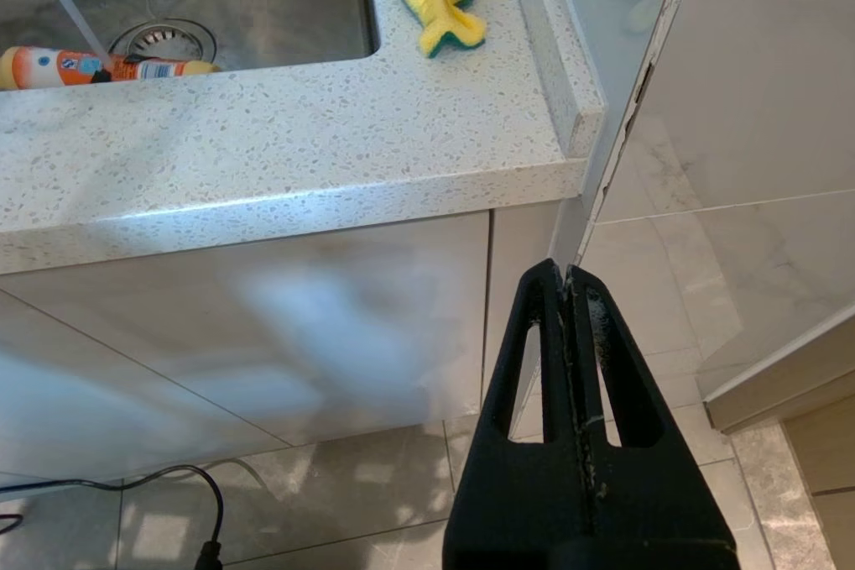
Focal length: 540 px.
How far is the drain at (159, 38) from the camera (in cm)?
64.0
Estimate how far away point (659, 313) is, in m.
0.586
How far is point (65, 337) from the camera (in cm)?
44.4
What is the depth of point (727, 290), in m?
0.562
